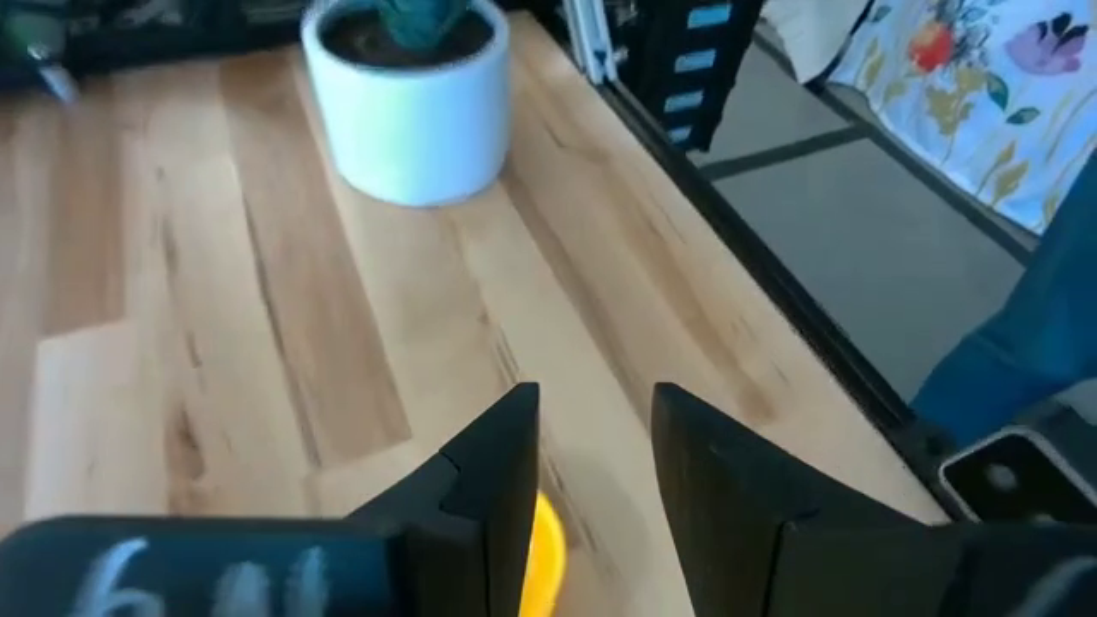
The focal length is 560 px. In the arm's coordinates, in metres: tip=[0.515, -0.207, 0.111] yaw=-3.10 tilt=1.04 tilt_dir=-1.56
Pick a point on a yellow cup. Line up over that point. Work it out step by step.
Yellow cup: at (547, 559)
Going straight down, the gripper lands at: (565, 567)
Offset right in the image: about -0.006 m
Offset up in the image: about 0.002 m
Image right, in the arm's axes = (cos(yaw), sin(yaw)) = (cos(-3.10), sin(-3.10)) = (-0.999, -0.042)
Image up, in the arm's axes = (-sin(yaw), cos(yaw)) = (0.042, -0.999)
Move = offset right * image right + offset up * image up = -0.006 * (-0.999, -0.042) + 0.002 * (0.042, -0.999) = (0.006, -0.002) m
New position = tip + move = (0.515, -0.207) + (0.006, -0.002) = (0.521, -0.209) m
Length of the move = sqrt(0.006^2 + (-0.002)^2) = 0.006 m
Lined up before moving (within 0.02 m)? 0.006 < 0.02, so yes
